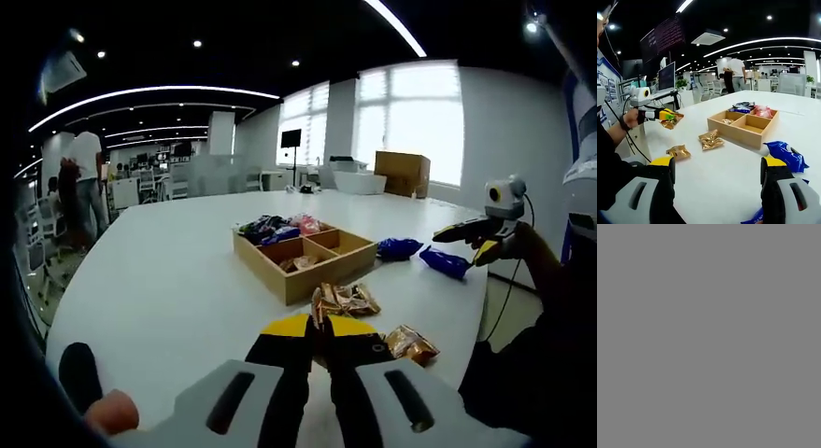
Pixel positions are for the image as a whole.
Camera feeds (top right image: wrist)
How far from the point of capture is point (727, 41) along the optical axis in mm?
3544

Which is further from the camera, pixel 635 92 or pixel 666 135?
pixel 666 135

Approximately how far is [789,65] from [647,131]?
709.3 cm

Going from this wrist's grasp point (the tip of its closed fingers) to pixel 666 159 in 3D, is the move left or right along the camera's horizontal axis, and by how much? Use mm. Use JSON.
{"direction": "left", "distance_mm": 72}

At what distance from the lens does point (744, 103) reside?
1.290 ft

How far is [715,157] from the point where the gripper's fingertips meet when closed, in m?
0.12

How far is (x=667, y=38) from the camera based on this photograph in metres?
0.62

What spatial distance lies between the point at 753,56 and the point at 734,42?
1940 mm

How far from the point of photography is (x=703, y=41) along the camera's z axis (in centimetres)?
288.4

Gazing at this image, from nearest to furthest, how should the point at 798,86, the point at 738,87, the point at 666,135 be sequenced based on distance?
the point at 666,135
the point at 798,86
the point at 738,87

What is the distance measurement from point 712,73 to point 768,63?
347.8 centimetres

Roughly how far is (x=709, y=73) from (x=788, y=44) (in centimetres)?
457.1

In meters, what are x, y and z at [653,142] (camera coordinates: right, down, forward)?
(-0.219, 0.116, 0.325)

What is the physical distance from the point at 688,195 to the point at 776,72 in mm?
6506

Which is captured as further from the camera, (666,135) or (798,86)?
(798,86)

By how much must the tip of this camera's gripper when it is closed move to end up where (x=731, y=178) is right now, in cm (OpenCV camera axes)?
(1.9, 7.4, 3.4)

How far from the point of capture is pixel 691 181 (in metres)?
0.16

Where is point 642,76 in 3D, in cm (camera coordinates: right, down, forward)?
(-120.7, -64.0, 139.9)

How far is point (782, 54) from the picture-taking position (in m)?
4.02

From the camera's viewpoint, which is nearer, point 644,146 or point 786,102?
point 644,146

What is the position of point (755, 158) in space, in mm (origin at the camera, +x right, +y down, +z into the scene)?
(106, 110, 194)

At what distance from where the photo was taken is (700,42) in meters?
3.00

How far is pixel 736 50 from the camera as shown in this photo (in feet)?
14.81

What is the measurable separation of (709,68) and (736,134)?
17.723ft

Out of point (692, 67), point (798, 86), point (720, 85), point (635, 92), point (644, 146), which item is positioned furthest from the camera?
point (692, 67)

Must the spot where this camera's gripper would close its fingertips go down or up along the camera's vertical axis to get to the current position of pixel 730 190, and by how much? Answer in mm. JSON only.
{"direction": "down", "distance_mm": 84}

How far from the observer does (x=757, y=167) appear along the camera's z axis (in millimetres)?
166
